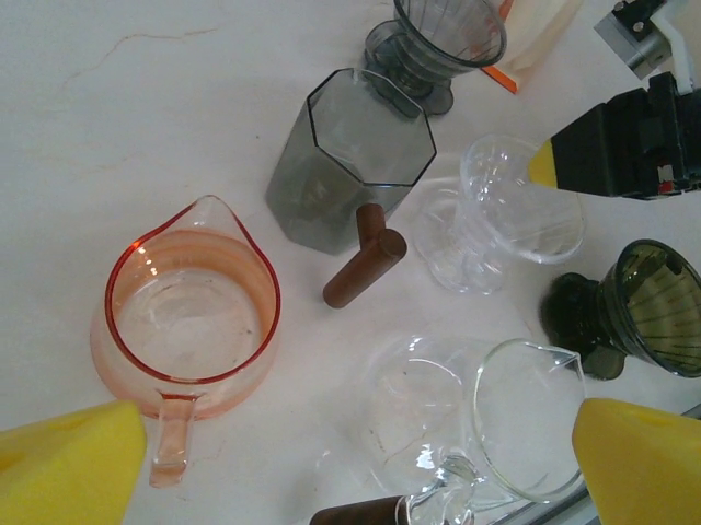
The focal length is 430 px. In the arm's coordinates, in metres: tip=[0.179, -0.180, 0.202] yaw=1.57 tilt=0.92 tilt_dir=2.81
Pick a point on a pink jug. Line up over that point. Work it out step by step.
Pink jug: pixel (192, 317)
Spot straight below the gripper: (232, 437)
Gap right in the image ≈ -0.032 m
Gap up in the image ≈ 0.069 m
Image right, in the arm's axes = (cos(yaw), sin(yaw)) = (cos(1.57), sin(1.57)) = (0.001, 1.000)
Image up, in the arm's axes = (-sin(yaw), cos(yaw)) = (-1.000, 0.001)
Move = gap right * image right + gap up * image up = -0.032 * (0.001, 1.000) + 0.069 * (-1.000, 0.001) = (-0.069, -0.032) m
New position = tip + move = (0.179, -0.180) + (-0.069, -0.032) = (0.110, -0.212) m
Length of the move = sqrt((-0.069)^2 + (-0.032)^2) = 0.076 m
Lined up to begin with (within 0.02 m)? 0.076 >= 0.02, so no
